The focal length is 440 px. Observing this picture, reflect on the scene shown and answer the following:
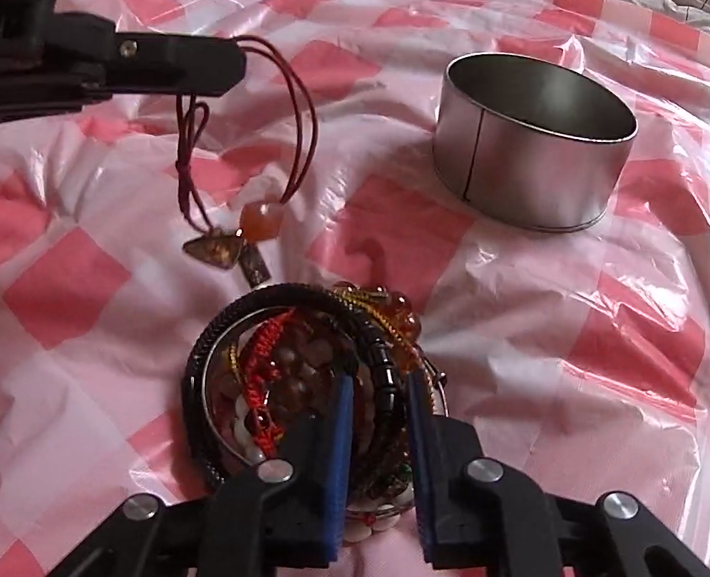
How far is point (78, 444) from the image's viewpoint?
121 millimetres

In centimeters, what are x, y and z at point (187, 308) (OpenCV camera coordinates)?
(-6.9, 0.8, 17.1)

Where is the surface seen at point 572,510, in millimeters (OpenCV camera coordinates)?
(41, 42, 68)

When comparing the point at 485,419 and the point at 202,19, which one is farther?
the point at 202,19

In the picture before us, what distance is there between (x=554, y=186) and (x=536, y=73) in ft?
0.305

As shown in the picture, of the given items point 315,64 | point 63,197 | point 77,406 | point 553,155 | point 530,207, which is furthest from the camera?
point 315,64

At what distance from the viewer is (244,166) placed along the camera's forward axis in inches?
9.14

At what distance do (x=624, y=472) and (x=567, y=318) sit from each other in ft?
0.194

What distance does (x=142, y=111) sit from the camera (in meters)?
0.288

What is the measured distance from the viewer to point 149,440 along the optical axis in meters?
0.132

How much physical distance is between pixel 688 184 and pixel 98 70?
27.3 cm

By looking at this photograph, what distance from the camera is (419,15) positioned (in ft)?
1.065

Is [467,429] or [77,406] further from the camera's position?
[77,406]

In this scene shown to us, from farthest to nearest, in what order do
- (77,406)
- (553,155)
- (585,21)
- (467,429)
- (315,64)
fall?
1. (585,21)
2. (315,64)
3. (553,155)
4. (77,406)
5. (467,429)

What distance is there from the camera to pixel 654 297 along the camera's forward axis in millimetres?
152

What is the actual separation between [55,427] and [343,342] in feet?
0.352

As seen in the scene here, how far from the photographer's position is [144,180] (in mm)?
220

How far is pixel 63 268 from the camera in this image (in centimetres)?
17.6

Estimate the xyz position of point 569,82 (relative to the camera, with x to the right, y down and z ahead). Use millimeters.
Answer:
(121, -118, 208)

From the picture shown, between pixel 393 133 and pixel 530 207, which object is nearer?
pixel 530 207

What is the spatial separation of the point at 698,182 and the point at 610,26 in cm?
24.9

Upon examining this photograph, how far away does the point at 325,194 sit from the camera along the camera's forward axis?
0.198m

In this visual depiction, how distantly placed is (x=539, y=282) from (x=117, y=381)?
164mm
